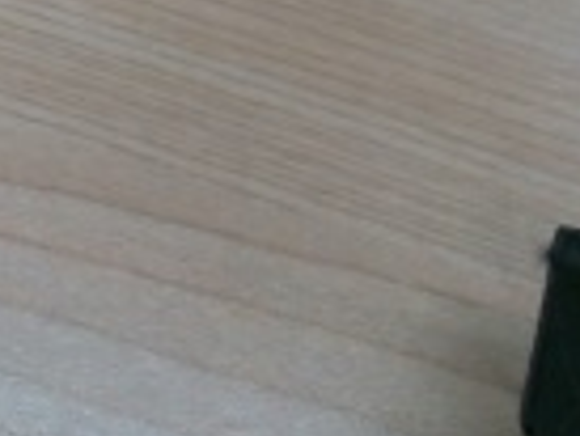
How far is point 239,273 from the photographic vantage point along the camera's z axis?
4.33 inches

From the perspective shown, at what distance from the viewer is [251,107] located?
4.77 inches

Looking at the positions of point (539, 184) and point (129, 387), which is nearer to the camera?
point (129, 387)

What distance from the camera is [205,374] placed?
104mm

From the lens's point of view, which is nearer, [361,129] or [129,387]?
[129,387]

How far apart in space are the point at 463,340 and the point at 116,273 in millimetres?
40

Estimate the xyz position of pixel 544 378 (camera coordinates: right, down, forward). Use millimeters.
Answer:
(23, 15, 94)

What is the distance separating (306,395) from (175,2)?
57 millimetres

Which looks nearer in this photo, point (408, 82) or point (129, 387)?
point (129, 387)

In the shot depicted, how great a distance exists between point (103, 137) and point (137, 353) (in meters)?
0.029

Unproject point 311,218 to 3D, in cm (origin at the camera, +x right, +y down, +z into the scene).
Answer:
(0.2, 0.0, 11.6)

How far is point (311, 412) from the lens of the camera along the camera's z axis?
10.5 centimetres

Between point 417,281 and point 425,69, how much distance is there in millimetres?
31

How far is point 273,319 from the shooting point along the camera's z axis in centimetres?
10.8

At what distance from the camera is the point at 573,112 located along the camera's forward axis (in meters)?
0.131

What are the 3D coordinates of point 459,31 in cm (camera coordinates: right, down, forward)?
(2.2, -2.5, 13.3)

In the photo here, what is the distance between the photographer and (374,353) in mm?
109

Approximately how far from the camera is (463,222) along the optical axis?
0.392ft

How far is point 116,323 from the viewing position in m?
0.104
